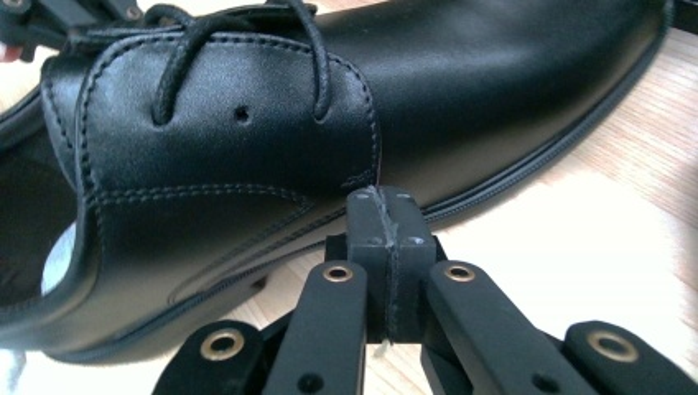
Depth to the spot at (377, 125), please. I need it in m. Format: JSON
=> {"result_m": 0.095}
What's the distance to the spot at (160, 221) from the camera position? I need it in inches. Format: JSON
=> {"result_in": 3.3}
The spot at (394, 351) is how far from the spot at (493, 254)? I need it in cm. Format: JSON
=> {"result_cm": 5.5}
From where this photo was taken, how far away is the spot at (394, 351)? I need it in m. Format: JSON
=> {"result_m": 0.139}
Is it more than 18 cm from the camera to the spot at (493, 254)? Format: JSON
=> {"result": false}
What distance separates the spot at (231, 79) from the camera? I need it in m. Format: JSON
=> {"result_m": 0.081}
